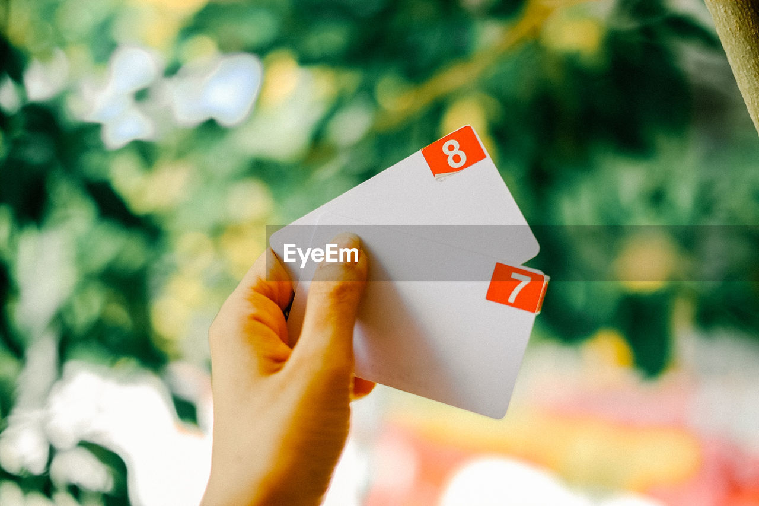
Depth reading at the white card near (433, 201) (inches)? Approx. 8.3 in
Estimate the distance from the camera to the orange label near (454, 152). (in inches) Approx. 8.2 in
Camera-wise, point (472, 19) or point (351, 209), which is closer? Point (351, 209)
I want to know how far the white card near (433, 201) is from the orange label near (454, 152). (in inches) Approx. 0.8 in
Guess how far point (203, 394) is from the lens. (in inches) Approx. 10.7 in
